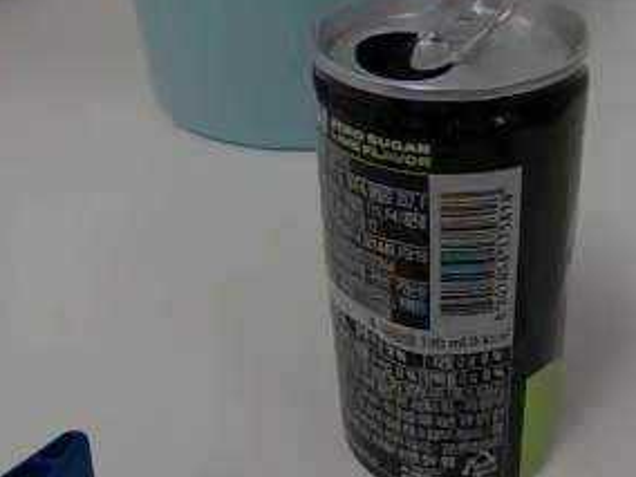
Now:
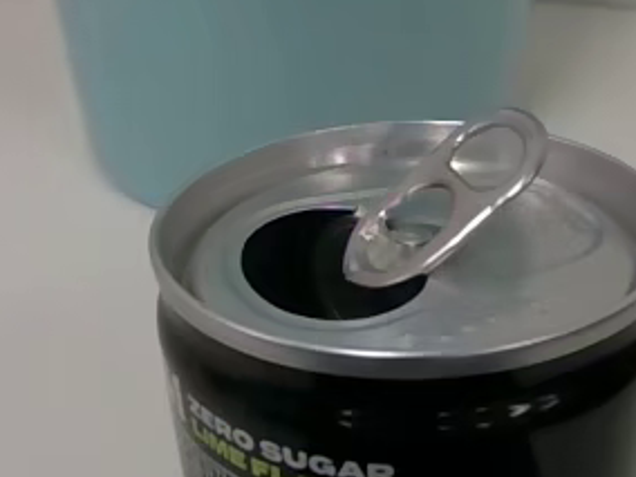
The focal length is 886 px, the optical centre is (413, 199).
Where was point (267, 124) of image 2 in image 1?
[285, 51]
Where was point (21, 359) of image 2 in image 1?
[104, 221]
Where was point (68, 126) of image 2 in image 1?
[134, 81]
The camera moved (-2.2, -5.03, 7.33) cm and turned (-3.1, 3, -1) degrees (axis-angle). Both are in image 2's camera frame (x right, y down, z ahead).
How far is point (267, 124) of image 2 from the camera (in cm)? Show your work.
Same point in image 1: (285, 51)
Lens distortion: small
Without the rotation = (285, 51) rotated by (3.1, -3, 1) degrees = (239, -3)
Disparity in y = -3 - 124 = -127 px
Pixels from centre = -3 - 199 = -202 px
Depth = (focal length · move down - pixels from centre · move ahead) / disparity = (886 · (-5.03) - (-202) · 7.33) / (-127) = (-4456.58 - (-1480.66)) / (-127) = -2975.92 / (-127) = 23.4 cm
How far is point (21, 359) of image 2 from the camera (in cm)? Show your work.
Same point in image 1: (104, 221)
Lens distortion: small
Without the rotation = (104, 221) rotated by (3.1, -3, 1) degrees = (51, 167)
Disparity in y = 167 - 359 = -192 px
Pixels from centre = 167 - 199 = -32 px
Depth = (focal length · move down - pixels from centre · move ahead) / disparity = (886 · (-5.03) - (-32) · 7.33) / (-192) = (-4456.58 - (-234.56)) / (-192) = -4222.02 / (-192) = 22.0 cm
